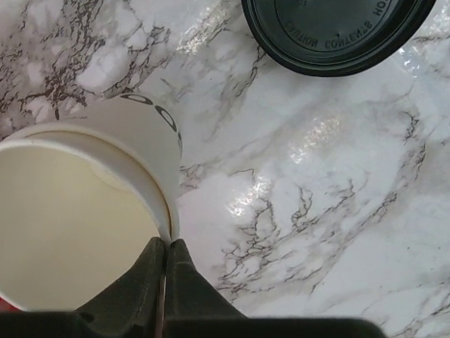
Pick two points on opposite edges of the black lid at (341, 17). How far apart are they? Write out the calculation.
Real span ≈ 8.6 cm
Edge pixels: (246, 17), (425, 17)
Span in pixels = 425 - 246 = 179 px
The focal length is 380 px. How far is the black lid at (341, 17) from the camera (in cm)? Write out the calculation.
Depth = focal length * real span / span in pixels = 380 * 8.6 / 179 = 18.3 cm
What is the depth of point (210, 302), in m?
0.082
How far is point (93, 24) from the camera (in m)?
0.232
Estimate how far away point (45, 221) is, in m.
0.181
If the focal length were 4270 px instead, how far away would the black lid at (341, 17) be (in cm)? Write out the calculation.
Depth = focal length * real span / span in pixels = 4270 * 8.6 / 179 = 205.2 cm
